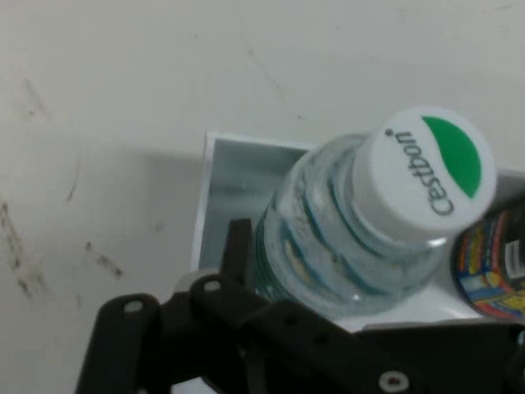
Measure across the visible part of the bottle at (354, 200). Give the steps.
True size ≈ 5.2 cm
Endpoints: (301, 158), (437, 266)
Size in pixels = √((437 - 301)² + (266 - 158)²) = 174 px
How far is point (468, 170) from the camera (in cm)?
14.1
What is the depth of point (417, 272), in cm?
17.7
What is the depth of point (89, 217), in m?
0.31
